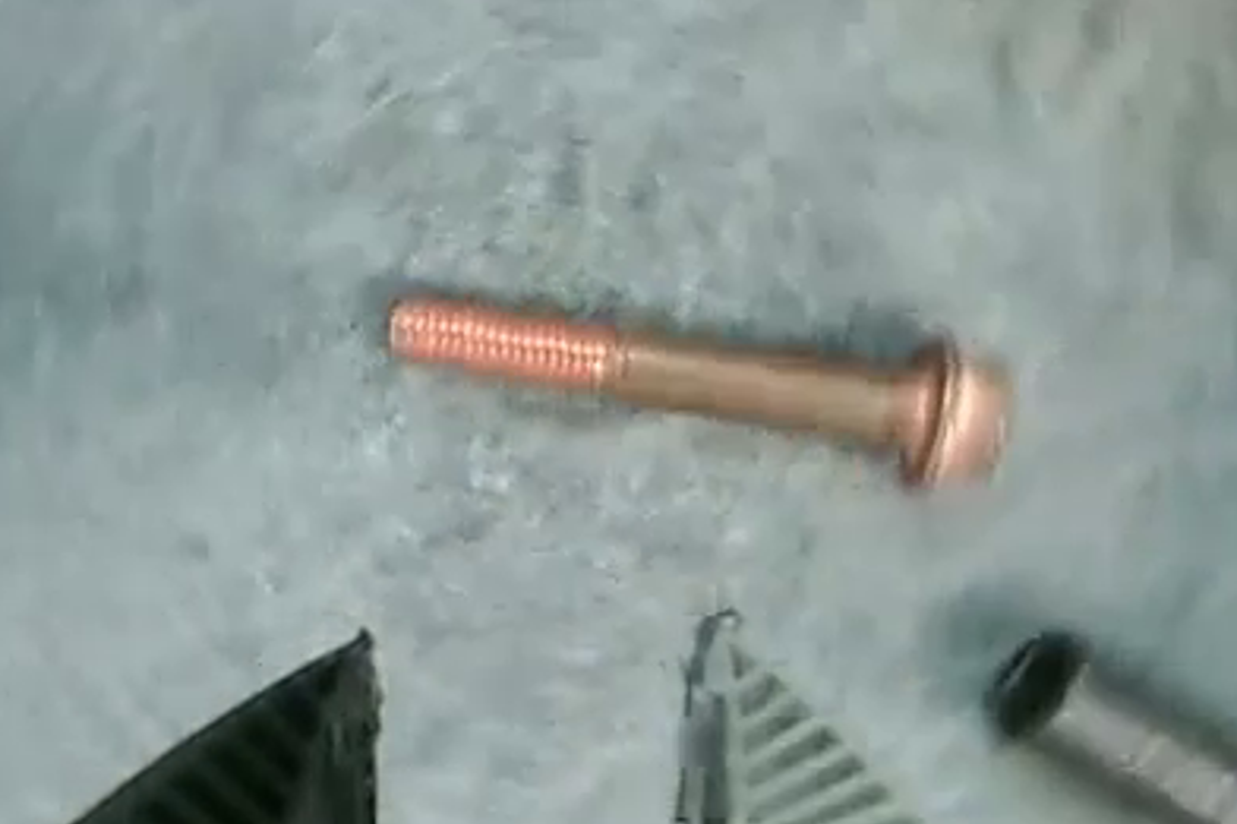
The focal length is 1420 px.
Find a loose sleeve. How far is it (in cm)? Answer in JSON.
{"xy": [1143, 743], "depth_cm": 17.5}
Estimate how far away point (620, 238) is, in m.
0.180
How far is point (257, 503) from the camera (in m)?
0.192
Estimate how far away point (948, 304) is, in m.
0.178
